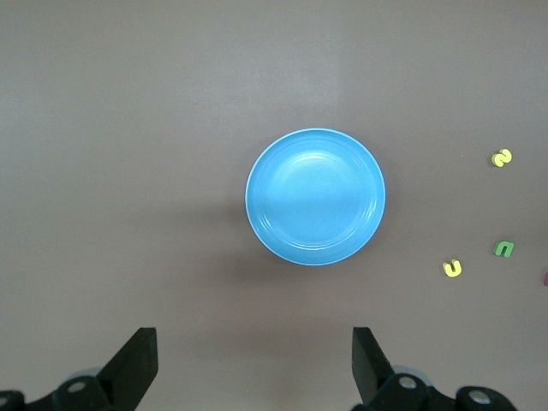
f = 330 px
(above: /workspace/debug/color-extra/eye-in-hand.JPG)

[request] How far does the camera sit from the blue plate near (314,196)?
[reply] Approximately 0.486 m.
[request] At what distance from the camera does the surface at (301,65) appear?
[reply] The surface at (301,65) sits about 0.454 m away.
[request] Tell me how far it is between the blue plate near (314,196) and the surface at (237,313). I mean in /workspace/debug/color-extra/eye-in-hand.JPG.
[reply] I'd say 0.220 m.
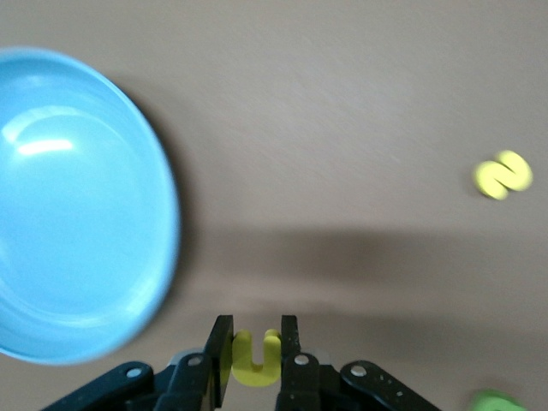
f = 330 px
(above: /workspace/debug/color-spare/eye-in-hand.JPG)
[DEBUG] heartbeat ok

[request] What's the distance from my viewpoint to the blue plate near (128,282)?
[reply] Estimated at 0.216 m.
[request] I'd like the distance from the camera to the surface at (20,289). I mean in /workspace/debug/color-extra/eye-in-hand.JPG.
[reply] Estimated at 0.512 m.
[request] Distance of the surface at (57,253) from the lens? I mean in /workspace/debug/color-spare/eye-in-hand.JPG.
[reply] The depth is 0.228 m.
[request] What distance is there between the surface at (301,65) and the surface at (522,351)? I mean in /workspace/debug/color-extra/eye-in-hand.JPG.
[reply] Around 0.575 m.
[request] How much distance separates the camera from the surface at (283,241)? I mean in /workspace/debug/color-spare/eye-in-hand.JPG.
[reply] The surface at (283,241) sits about 0.207 m away.
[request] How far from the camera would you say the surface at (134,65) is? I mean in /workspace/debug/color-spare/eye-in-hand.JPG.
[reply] Around 0.213 m.
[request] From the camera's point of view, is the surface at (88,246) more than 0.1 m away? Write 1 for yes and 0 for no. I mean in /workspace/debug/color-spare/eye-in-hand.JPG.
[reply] 1
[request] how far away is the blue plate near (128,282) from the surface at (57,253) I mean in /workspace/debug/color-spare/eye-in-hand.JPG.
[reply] 0.059 m or so.
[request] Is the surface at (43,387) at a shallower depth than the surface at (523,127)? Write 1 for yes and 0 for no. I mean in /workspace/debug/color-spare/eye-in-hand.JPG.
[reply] 0
